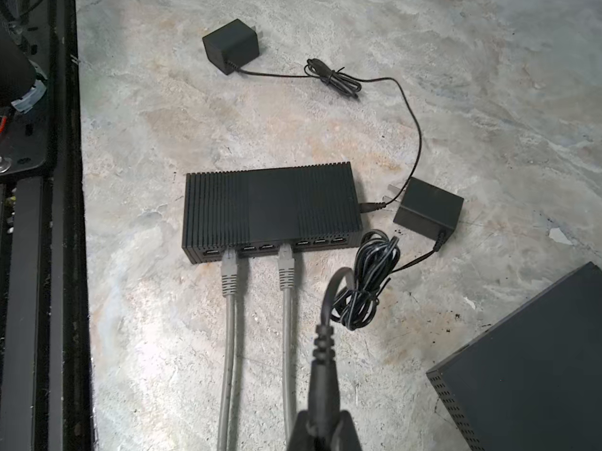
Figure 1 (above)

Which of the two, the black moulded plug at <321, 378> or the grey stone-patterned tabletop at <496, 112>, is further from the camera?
The grey stone-patterned tabletop is deeper.

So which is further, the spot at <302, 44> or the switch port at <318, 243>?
My answer is the spot at <302, 44>.

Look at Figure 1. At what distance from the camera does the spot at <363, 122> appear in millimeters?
Roughly 343 millimetres from the viewpoint.

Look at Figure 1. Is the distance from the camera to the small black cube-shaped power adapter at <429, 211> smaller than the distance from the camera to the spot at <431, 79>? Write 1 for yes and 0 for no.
1

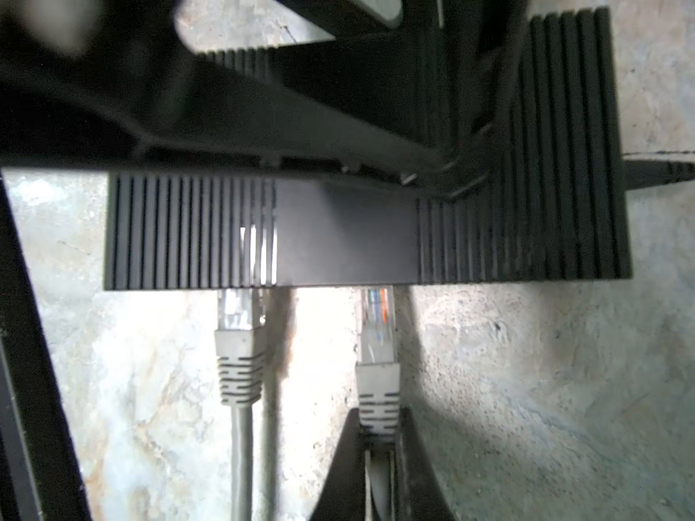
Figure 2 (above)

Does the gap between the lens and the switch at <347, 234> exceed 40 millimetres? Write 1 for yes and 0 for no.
1

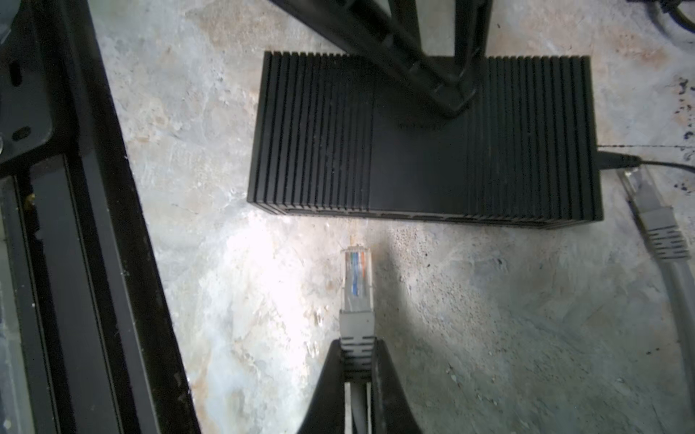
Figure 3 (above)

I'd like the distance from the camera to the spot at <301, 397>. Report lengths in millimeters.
The camera is 114 millimetres from the spot at <301, 397>.

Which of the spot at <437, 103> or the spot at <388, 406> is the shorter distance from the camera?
Going with the spot at <388, 406>.

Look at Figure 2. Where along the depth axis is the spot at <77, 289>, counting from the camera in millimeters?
It's about 128 millimetres away.

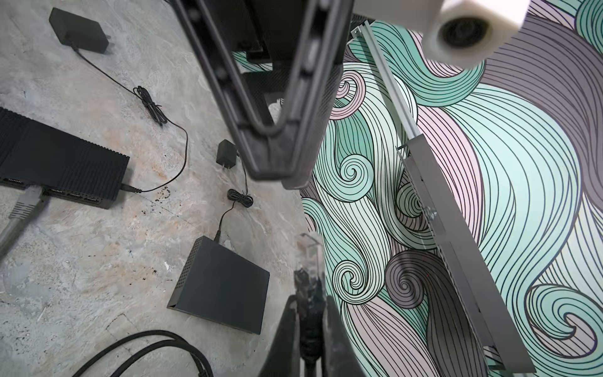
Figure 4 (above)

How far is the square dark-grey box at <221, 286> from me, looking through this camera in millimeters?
Its depth is about 345 millimetres.

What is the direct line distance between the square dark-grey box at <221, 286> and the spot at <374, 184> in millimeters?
Around 473 millimetres, point to point.

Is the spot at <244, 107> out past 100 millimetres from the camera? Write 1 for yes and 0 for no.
0

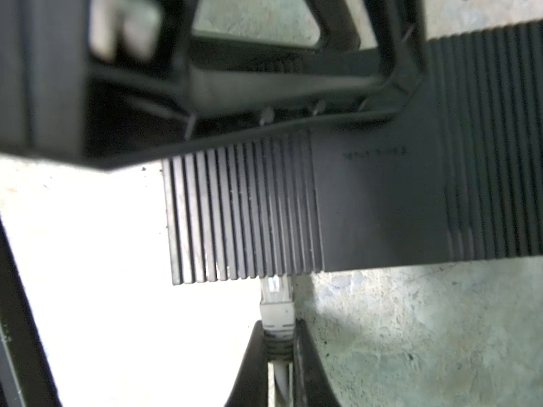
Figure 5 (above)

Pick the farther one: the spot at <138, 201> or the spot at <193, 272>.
Looks like the spot at <138, 201>.

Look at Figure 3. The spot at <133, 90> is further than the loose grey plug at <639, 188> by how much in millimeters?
My estimate is 23 millimetres.

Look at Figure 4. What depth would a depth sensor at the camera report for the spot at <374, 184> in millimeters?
Somewhere near 638 millimetres.

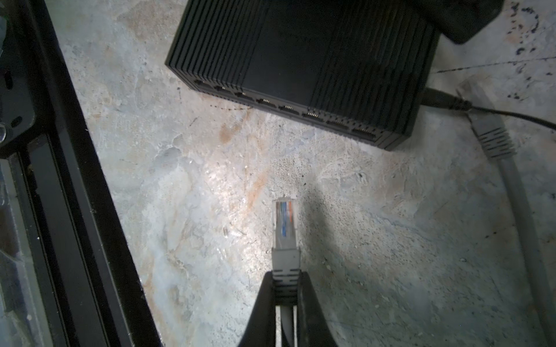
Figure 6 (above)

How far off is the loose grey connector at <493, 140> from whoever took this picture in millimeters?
It's 110 millimetres away.

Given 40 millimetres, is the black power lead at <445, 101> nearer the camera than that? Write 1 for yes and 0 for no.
0

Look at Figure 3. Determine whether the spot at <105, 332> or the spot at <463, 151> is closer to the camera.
It's the spot at <463, 151>.

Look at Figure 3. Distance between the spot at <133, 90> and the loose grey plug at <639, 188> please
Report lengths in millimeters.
About 277 millimetres.

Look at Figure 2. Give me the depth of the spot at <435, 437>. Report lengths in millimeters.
Close to 95 millimetres.

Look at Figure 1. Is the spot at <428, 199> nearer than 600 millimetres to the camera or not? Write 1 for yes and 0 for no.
1

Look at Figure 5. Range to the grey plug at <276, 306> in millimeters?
That's 86 millimetres.

